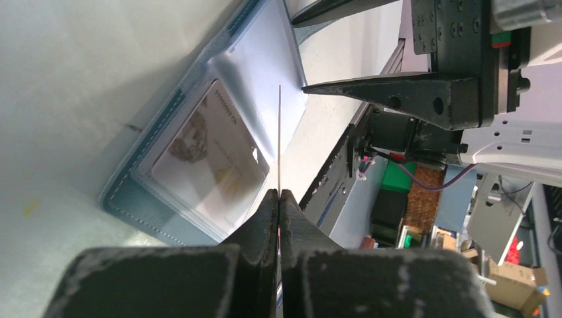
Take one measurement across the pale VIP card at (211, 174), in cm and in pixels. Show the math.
Real size ~ 5.4 cm
Endpoints: (188, 206), (246, 127)
Apparent size = sqrt((246 - 188)**2 + (206 - 127)**2) = 98 px
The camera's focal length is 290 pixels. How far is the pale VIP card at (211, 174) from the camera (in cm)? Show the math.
Distance from the camera = focal length * real size / apparent size = 290 * 5.4 / 98 = 16.0 cm
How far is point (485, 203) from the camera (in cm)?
95.0
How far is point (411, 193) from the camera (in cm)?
79.1
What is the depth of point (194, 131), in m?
0.132
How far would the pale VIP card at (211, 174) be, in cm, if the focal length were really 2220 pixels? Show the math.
Distance from the camera = focal length * real size / apparent size = 2220 * 5.4 / 98 = 122.3 cm
